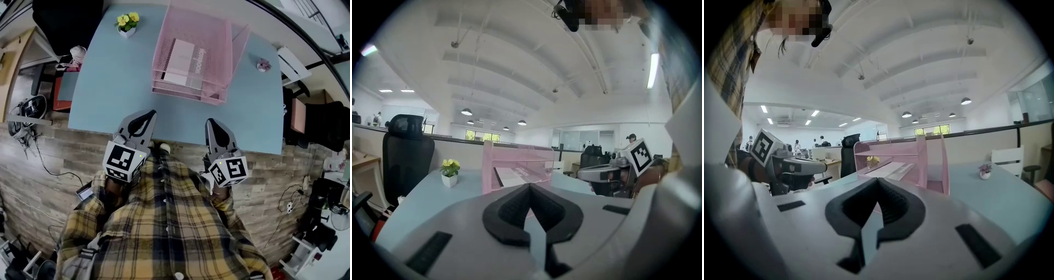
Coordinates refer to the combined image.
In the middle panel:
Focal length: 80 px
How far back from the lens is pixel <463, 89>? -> 2.99 meters
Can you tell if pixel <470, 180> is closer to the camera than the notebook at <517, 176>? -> No
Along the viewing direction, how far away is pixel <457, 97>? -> 3.30 meters
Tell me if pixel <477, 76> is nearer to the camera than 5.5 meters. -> Yes
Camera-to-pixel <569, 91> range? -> 2.86 meters
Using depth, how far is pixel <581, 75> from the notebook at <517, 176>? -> 3.42 meters
